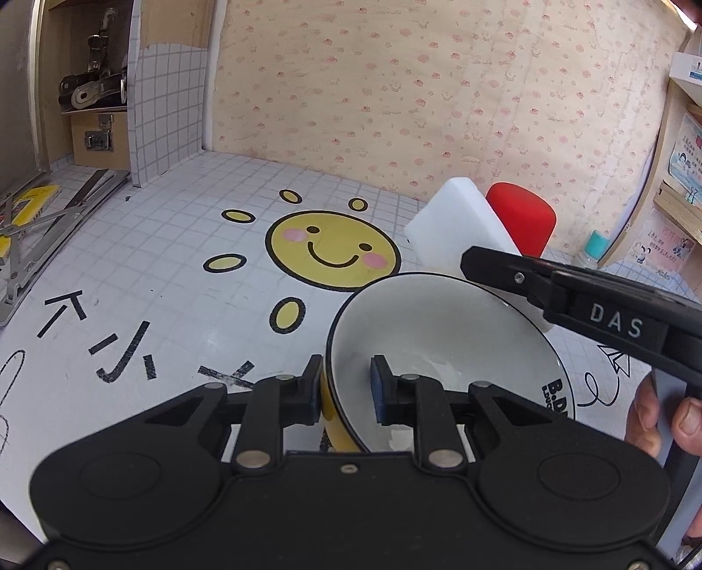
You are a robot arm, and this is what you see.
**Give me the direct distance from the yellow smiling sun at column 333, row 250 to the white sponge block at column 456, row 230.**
About 4.9 inches.

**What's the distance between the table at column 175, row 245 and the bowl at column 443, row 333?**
About 8.4 inches.

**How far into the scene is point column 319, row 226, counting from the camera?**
About 11.9 inches.

